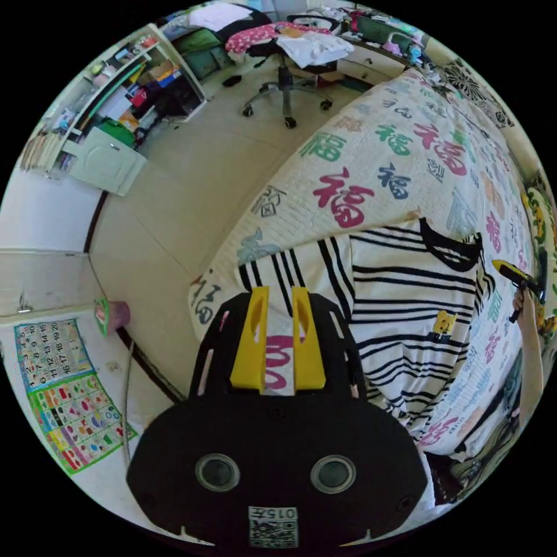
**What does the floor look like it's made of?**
It appears to be made of pale, smooth tiles.

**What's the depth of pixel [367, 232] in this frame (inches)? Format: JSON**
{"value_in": 11.6}

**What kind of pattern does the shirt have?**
It has dark stripes on a white background.

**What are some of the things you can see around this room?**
There is a bed with a shirt laid on it, a wheeled chair, a shelf full of items, educational charts and a pink container.

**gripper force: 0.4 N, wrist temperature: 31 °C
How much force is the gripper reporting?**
The gripper is reporting a force of 0.4 N.

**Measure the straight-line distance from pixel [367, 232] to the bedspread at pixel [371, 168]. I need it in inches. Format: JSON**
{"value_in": 6.7}

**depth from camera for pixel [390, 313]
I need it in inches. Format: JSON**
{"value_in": 11.0}

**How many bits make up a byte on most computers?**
A byte is made up of eight bits.

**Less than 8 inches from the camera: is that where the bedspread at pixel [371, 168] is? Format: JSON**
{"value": false}

